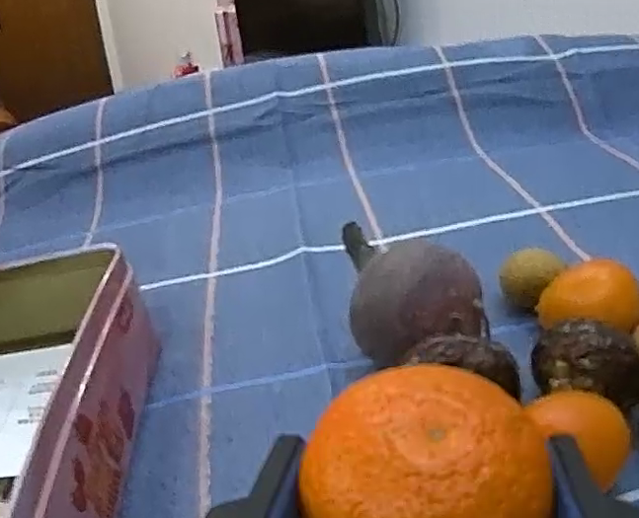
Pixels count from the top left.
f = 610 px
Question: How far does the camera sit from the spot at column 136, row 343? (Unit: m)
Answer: 0.235 metres

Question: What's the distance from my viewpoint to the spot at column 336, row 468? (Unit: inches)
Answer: 3.8 inches

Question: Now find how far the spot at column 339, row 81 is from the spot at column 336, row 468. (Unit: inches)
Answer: 14.9 inches

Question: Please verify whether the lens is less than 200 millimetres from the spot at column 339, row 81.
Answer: no

